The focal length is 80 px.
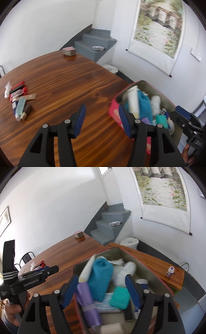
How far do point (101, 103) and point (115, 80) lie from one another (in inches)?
5.73

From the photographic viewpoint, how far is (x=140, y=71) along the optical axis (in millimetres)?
1092

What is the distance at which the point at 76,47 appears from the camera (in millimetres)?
1639

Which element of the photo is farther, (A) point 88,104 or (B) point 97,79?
(B) point 97,79

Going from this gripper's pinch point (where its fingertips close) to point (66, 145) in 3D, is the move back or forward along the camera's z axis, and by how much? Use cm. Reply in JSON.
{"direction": "back", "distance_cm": 8.8}

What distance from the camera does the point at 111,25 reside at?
122.6 centimetres

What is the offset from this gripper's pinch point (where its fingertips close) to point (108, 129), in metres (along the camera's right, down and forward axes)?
(0.018, 0.079, 0.054)

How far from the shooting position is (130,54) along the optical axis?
1120 mm

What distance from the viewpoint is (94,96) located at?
0.865 feet

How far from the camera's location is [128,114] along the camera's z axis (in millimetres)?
89

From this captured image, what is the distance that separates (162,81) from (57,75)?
115.7 cm

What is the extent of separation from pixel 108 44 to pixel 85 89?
1173mm

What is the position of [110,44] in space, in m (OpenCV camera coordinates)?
(0.148, -0.709, 1.218)

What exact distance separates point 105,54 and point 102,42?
0.237 metres

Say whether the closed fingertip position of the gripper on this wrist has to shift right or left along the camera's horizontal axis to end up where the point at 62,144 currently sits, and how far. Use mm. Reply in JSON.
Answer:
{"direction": "left", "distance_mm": 30}

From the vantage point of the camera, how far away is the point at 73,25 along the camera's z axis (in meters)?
1.333

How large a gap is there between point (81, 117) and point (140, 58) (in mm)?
1186

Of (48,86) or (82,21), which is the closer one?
(48,86)

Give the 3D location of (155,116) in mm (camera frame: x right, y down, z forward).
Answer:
(173, 99, 195)

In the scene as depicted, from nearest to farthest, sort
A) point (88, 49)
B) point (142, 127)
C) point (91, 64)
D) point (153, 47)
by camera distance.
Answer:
1. point (142, 127)
2. point (91, 64)
3. point (153, 47)
4. point (88, 49)

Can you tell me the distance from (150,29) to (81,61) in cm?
98.5

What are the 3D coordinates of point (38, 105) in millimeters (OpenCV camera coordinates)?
(-210, 65, 197)

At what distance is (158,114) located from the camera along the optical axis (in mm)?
199

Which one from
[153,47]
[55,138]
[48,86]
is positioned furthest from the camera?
[153,47]

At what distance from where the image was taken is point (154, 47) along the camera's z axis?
2.512 ft

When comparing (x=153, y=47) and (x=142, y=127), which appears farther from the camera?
(x=153, y=47)

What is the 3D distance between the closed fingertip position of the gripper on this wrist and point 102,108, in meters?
0.108
